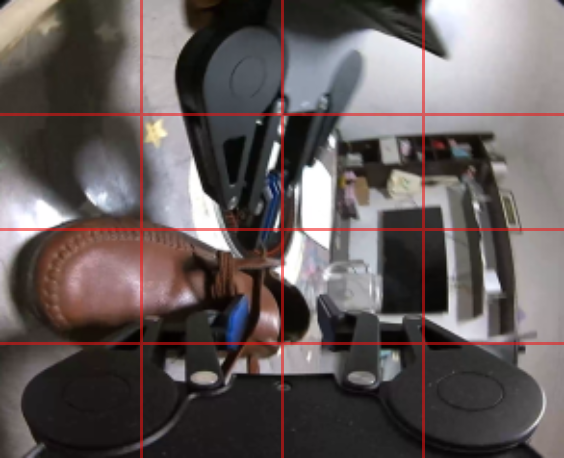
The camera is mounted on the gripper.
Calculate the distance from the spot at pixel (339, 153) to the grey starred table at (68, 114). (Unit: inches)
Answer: 105.9in
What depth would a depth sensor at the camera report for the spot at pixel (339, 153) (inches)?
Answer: 102.2in
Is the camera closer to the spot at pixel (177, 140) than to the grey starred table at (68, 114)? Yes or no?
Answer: no
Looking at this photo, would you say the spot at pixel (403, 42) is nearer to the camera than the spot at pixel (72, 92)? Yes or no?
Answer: no
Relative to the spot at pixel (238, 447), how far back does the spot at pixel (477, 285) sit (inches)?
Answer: 68.0in
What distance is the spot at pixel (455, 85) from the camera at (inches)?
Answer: 67.7in
